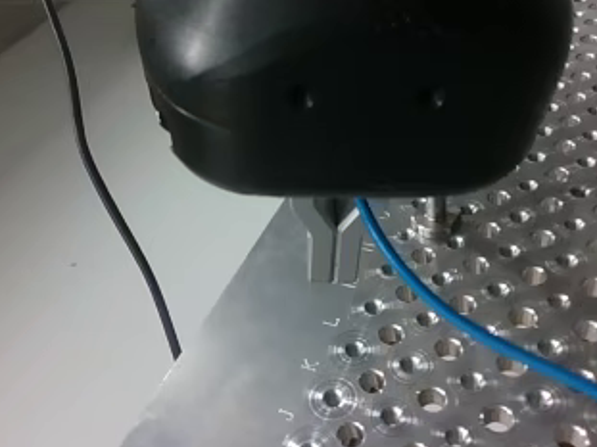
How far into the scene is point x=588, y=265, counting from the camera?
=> Around 0.214 meters.
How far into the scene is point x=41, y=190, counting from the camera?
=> Around 1.597 meters.
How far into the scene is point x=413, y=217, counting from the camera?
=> Around 0.248 meters.
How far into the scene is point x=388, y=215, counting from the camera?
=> Around 0.255 meters.
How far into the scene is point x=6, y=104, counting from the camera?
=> Around 2.078 meters.
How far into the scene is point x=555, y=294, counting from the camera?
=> Around 0.207 meters.
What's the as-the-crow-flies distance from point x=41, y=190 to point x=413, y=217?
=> Around 1.548 meters.
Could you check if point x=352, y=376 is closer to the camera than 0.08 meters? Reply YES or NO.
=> NO.
